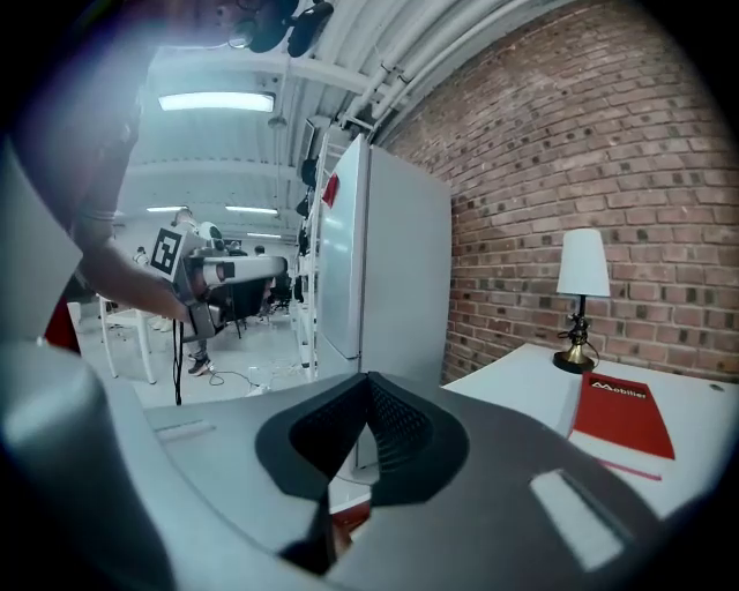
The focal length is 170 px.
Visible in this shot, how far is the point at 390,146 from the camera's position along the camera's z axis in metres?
1.436

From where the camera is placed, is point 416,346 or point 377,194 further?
point 416,346

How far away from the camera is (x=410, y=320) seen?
718 millimetres

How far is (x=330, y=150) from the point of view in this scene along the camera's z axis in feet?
3.433

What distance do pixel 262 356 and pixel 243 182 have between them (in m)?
3.466

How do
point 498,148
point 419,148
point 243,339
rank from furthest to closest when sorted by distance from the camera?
point 243,339 > point 419,148 > point 498,148

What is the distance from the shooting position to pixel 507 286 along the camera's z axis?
2.062 ft

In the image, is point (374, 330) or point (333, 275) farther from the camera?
point (333, 275)

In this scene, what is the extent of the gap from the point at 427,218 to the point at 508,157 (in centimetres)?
50.2

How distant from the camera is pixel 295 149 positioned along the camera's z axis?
2.094 metres

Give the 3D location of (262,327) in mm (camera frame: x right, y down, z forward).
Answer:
(-1954, 664, 2894)

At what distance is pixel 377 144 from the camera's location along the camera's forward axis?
168.1cm

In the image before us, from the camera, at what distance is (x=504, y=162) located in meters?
0.579

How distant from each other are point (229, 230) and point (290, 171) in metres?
2.607

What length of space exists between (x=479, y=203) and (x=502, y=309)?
52.2 centimetres

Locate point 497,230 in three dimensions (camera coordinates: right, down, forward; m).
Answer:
(0.577, -0.275, 0.662)

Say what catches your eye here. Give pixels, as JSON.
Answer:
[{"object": "lamp", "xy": [582, 269]}]

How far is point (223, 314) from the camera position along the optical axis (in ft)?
0.651
